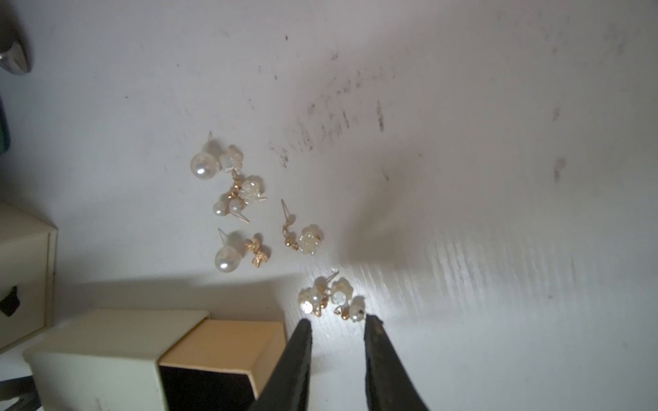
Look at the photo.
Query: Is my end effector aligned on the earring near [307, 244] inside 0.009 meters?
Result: Nope
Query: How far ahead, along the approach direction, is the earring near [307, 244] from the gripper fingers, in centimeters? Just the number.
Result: 3.6
